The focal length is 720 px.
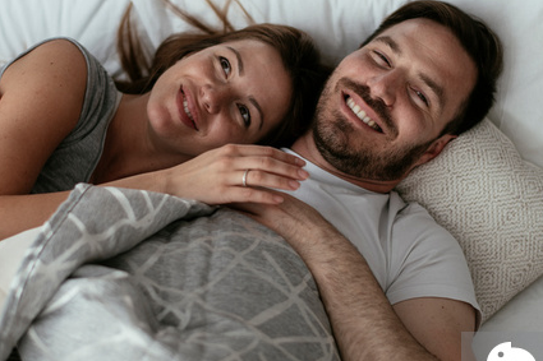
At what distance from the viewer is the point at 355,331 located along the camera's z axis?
1.22m

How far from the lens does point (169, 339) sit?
97cm

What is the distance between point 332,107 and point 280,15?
12.7 inches

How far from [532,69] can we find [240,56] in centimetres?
66

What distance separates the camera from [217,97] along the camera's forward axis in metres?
1.50

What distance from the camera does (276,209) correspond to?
4.44ft

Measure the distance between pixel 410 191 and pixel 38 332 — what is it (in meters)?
0.90

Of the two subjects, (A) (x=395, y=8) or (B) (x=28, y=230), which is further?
(A) (x=395, y=8)

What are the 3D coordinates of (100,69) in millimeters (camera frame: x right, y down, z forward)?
(-370, -240, 1556)

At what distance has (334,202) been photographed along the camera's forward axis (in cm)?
151

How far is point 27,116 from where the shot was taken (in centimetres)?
134

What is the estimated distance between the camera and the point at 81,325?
96 centimetres

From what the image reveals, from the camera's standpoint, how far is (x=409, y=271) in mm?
1404

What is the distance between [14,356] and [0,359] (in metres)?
0.07

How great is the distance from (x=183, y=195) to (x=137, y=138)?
363 millimetres

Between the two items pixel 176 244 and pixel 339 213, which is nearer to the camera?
pixel 176 244

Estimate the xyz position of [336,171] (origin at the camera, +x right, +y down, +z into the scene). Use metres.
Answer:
(0.14, -0.02, 1.60)

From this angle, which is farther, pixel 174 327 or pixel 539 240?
pixel 539 240

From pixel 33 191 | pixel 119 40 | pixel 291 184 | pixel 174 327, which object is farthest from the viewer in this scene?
pixel 119 40

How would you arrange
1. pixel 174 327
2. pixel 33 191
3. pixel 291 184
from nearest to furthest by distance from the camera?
pixel 174 327
pixel 291 184
pixel 33 191

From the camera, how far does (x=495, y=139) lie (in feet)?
5.26

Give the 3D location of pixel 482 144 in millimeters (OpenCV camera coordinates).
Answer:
(459, -78, 1581)

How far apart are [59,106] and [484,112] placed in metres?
0.93
